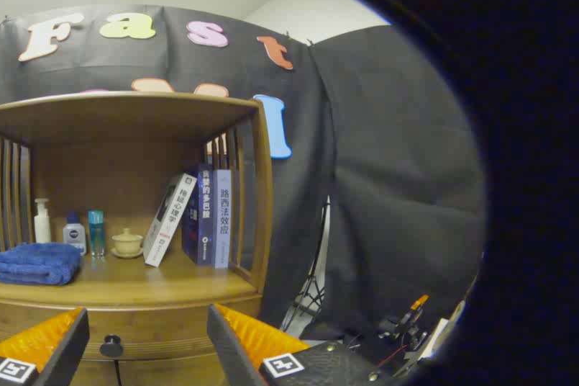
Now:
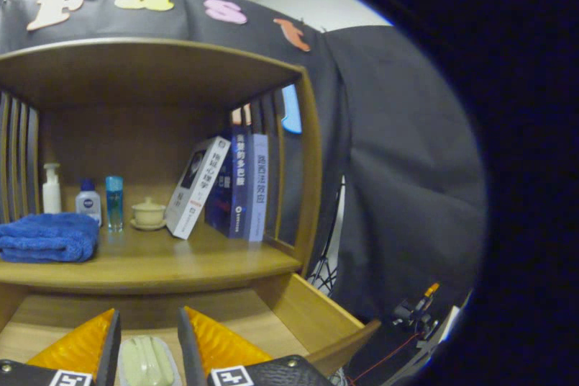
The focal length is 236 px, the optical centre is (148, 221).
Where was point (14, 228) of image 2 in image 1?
[7, 256]
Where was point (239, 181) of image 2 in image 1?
[205, 214]
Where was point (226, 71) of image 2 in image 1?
[188, 113]
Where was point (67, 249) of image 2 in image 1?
[49, 275]
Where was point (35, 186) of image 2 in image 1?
[28, 217]
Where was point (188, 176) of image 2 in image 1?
[162, 209]
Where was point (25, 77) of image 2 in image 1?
[13, 123]
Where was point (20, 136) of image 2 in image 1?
[13, 173]
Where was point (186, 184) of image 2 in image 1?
[160, 217]
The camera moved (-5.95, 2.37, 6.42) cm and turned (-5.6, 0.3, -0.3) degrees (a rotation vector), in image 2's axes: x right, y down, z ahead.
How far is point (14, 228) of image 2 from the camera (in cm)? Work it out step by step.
In image 1: (7, 256)
Lens distortion: too large to triangulate
Depth by eye ≈ 33.5 cm
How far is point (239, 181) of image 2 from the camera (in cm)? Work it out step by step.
In image 1: (205, 214)
Lens distortion: too large to triangulate
Depth by eye ≈ 45.2 cm
